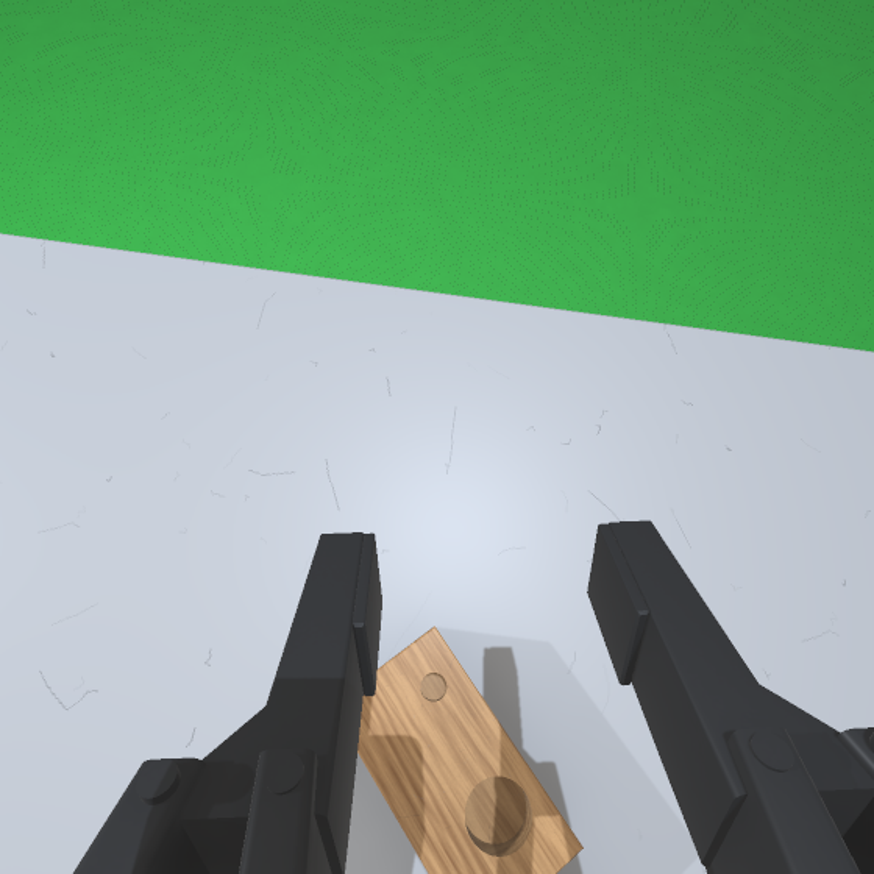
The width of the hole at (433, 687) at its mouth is 10 millimetres.
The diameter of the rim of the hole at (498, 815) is 23 millimetres.
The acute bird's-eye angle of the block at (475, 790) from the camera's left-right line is 54°.
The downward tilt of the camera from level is 70°.
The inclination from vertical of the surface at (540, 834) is 90°.
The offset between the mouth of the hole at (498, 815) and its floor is 11 millimetres.
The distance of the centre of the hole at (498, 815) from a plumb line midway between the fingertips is 73 millimetres.
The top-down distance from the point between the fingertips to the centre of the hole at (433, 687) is 33 millimetres.
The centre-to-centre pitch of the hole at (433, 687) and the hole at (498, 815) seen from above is 45 millimetres.
